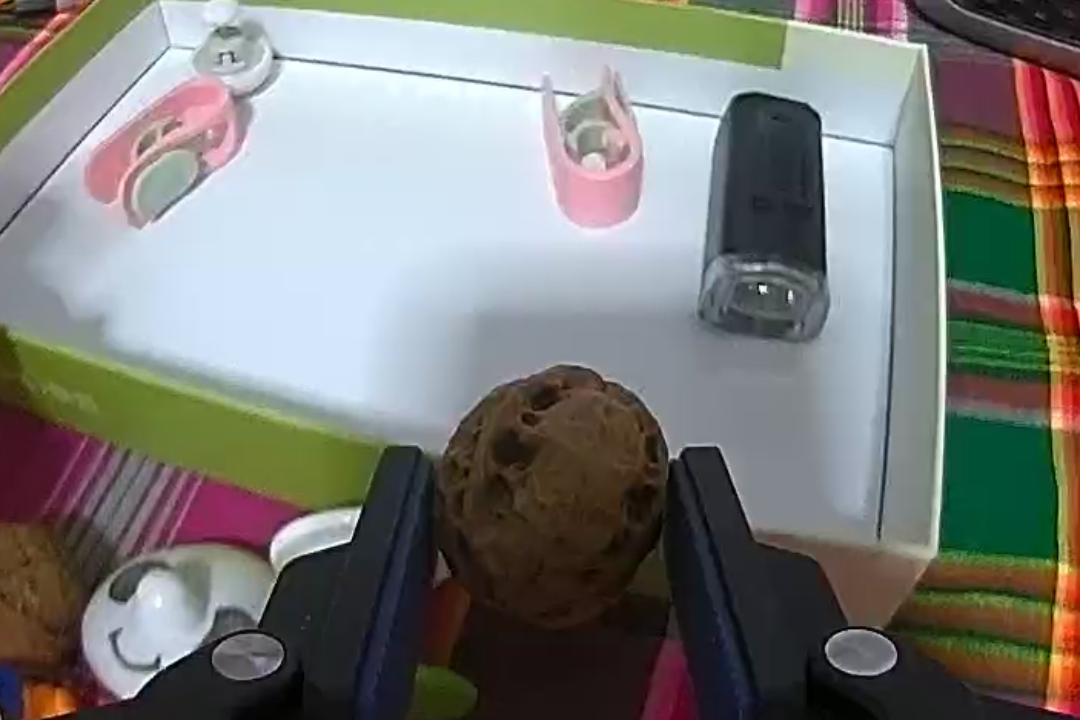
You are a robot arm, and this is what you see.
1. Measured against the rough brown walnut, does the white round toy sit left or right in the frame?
left
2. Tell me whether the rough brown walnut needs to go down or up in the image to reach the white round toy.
down
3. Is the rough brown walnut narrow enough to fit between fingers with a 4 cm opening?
Yes
